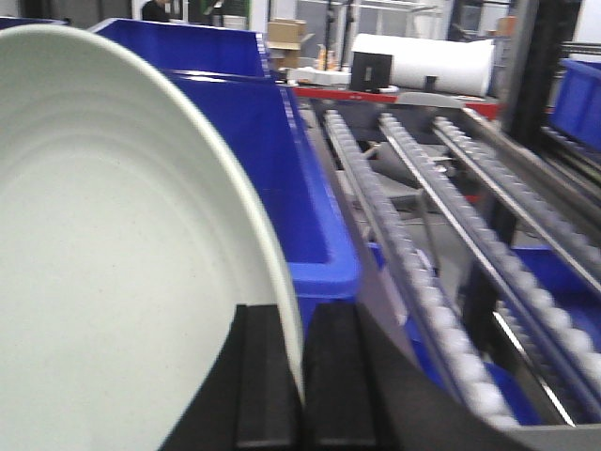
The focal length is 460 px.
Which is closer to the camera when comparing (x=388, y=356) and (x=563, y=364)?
(x=388, y=356)

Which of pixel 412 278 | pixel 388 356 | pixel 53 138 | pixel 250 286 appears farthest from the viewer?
pixel 412 278

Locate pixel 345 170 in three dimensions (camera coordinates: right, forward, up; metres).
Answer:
(0.093, 0.952, 0.081)

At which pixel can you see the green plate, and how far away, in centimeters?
[104, 282], 16.1 centimeters

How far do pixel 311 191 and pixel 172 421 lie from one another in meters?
0.249

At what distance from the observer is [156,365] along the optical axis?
157 millimetres

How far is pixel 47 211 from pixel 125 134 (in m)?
0.045

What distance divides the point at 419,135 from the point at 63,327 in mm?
1120

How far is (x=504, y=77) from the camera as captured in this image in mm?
1068

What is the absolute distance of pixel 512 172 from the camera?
0.977 metres

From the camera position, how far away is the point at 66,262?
0.166 meters

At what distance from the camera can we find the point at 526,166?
93.7 centimetres

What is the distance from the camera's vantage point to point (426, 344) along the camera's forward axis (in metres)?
0.515

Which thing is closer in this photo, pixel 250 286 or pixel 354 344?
pixel 354 344

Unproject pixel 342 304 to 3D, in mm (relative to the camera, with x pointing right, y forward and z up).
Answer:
(10, 114, -23)

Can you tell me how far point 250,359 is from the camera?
9.0 cm

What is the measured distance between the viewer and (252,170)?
2.381 ft

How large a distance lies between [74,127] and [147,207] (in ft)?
0.119

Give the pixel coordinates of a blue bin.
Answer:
(291,168)
